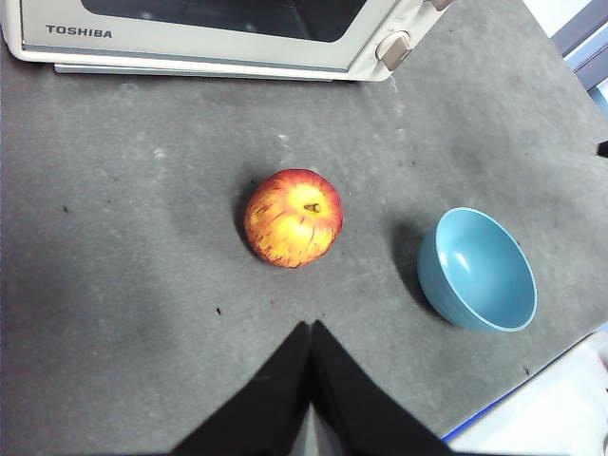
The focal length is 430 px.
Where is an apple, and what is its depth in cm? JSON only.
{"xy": [294, 211], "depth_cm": 30.7}
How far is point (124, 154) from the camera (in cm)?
33.4
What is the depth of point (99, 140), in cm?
32.9
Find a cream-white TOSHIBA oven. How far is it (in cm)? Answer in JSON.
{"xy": [355, 40], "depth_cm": 42.6}
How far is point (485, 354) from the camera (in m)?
0.426
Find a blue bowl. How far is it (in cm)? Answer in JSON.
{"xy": [476, 277], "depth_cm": 45.0}
